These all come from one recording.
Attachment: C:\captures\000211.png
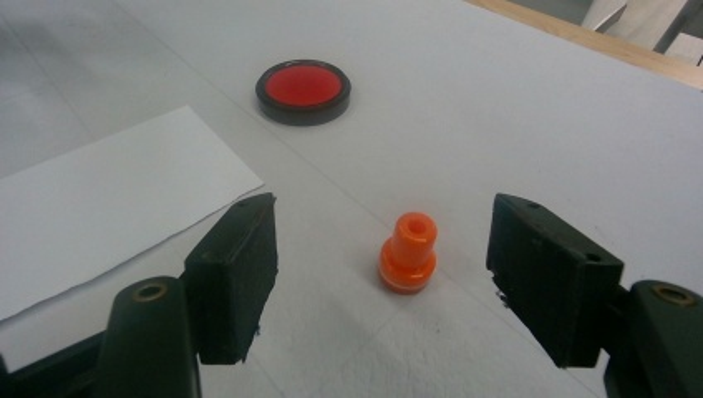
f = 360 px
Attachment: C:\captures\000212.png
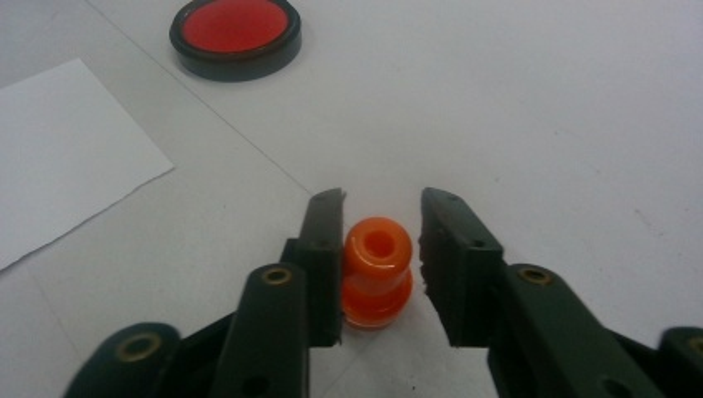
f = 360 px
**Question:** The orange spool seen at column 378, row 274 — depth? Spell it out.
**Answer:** Eight centimetres

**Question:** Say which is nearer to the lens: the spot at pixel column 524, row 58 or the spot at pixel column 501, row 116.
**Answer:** The spot at pixel column 501, row 116

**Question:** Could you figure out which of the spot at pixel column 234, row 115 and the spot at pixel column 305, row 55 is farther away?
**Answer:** The spot at pixel column 305, row 55

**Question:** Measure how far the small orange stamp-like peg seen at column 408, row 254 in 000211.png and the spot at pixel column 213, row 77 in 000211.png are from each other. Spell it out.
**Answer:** Twenty-three centimetres

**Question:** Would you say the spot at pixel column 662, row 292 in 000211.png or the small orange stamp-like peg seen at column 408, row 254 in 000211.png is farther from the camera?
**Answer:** The small orange stamp-like peg seen at column 408, row 254 in 000211.png

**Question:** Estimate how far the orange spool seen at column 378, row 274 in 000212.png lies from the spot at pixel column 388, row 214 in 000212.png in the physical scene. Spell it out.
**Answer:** Six centimetres

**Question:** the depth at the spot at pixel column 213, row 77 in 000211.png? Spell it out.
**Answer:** Twenty-nine centimetres

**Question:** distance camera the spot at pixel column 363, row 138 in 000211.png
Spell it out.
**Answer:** Twenty-five centimetres

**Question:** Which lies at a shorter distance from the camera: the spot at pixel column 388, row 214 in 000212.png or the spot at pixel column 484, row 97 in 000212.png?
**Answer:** The spot at pixel column 388, row 214 in 000212.png

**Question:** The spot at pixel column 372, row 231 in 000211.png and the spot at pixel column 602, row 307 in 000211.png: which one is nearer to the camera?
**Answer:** The spot at pixel column 602, row 307 in 000211.png

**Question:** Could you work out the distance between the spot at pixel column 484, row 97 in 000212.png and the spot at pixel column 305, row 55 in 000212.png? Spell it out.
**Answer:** Ten centimetres

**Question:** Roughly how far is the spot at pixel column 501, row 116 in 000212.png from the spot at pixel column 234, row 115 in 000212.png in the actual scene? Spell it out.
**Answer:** Thirteen centimetres

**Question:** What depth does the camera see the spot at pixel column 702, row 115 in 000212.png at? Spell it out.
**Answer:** Eighteen centimetres

